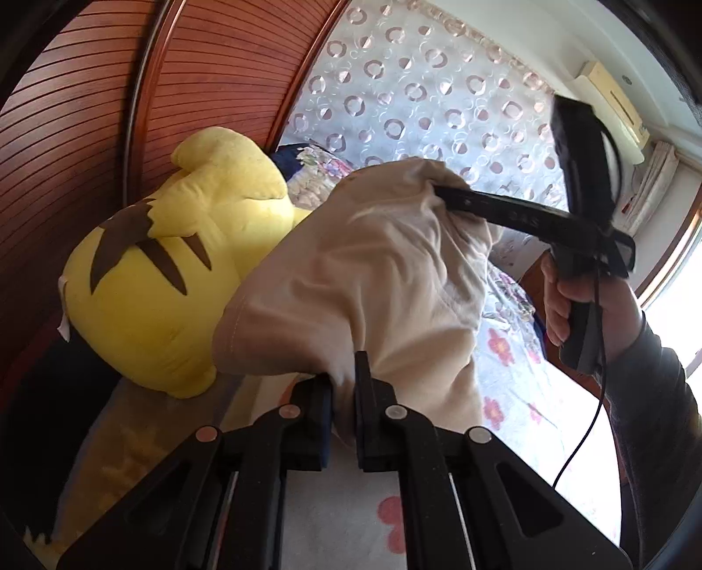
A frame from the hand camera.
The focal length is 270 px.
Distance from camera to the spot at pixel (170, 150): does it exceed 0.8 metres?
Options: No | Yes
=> No
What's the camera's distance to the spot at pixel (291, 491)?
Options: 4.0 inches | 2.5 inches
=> 4.0 inches
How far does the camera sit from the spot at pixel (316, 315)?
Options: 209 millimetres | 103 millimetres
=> 103 millimetres
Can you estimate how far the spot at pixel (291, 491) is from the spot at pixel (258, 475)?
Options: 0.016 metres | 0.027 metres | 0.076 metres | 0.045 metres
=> 0.076 metres
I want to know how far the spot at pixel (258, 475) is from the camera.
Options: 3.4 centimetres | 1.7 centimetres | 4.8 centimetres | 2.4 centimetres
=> 4.8 centimetres
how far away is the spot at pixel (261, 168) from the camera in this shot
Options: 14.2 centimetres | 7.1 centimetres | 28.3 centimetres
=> 28.3 centimetres
